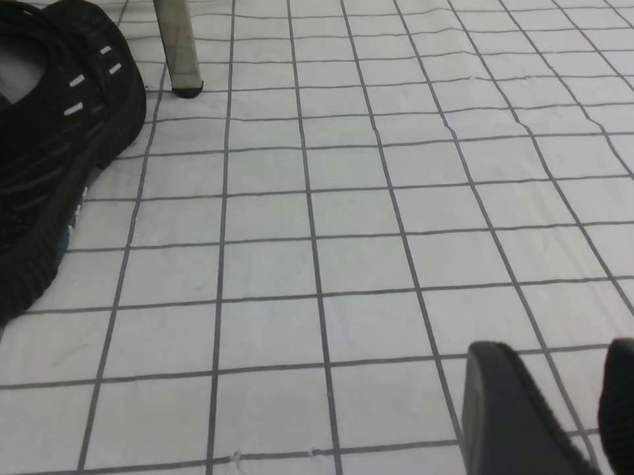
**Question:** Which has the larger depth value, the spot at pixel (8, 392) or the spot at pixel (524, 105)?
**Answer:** spot at pixel (524, 105)

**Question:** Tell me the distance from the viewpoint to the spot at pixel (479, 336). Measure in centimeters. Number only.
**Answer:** 30.2

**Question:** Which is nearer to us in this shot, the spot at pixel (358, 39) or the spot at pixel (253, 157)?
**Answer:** spot at pixel (253, 157)

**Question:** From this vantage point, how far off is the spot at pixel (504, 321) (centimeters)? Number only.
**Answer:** 30.9

